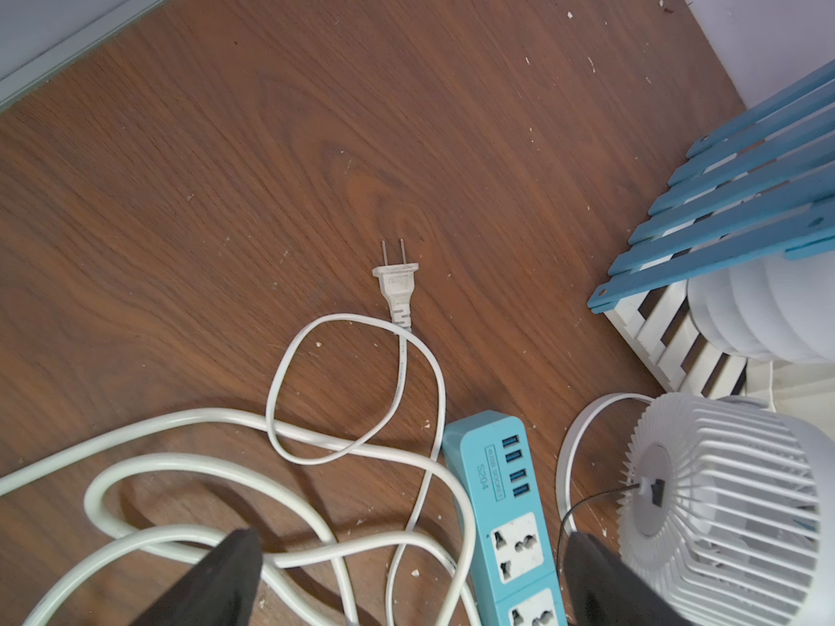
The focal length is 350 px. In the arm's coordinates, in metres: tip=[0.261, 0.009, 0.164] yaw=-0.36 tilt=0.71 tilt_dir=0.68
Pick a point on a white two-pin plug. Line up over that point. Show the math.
White two-pin plug: pixel (395, 285)
Spot straight below the gripper: (322, 438)
Offset right in the picture ≈ 0.044 m
Offset up in the picture ≈ 0.093 m
Picture right, in the arm's axes = (cos(yaw), sin(yaw)) = (cos(-0.36), sin(-0.36)) = (0.936, -0.352)
Picture up, in the arm's axes = (-sin(yaw), cos(yaw)) = (0.352, 0.936)
Move = offset right × picture right + offset up × picture up = 0.044 × (0.936, -0.352) + 0.093 × (0.352, 0.936) = (0.074, 0.072) m
New position = tip + move = (0.261, 0.009) + (0.074, 0.072) = (0.335, 0.081) m
Distance to move = √(0.074² + 0.072²) = 0.103 m
Already lined up (within 0.02 m)? 0.103 ≥ 0.02, so no
